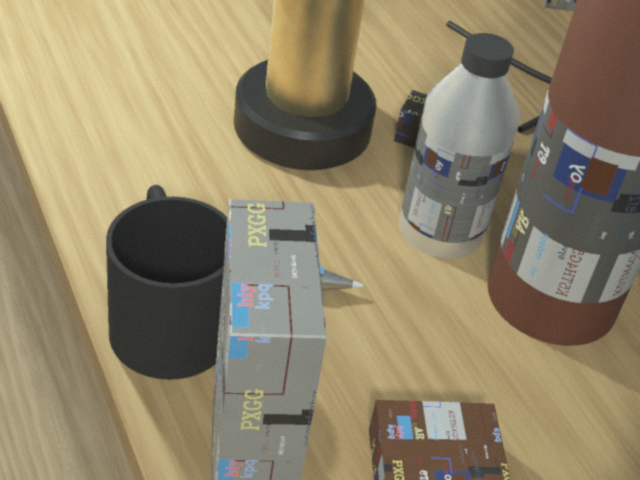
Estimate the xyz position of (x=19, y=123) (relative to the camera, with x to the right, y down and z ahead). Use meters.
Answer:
(-0.220, -0.085, 0.776)

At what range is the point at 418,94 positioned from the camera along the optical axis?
0.808 meters

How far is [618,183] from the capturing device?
58.5 cm

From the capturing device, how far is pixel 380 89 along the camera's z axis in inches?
33.94

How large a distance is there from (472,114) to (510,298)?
121 mm

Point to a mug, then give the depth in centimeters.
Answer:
[165,312], 58.1 centimeters

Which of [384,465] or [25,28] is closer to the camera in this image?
[384,465]

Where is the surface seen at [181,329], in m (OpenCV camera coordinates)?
(-0.077, 0.050, 0.592)

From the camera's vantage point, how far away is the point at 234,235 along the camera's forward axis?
1.538 ft

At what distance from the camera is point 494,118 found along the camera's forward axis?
0.652m

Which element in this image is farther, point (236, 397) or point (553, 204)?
point (553, 204)

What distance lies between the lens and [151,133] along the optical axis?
786mm

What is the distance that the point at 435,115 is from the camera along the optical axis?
2.170 feet

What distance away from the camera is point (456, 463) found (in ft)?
1.854

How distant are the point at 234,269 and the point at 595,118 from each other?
230mm

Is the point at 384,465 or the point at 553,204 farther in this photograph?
the point at 553,204

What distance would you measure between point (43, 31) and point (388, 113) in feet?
0.953

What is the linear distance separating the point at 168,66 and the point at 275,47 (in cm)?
14.0
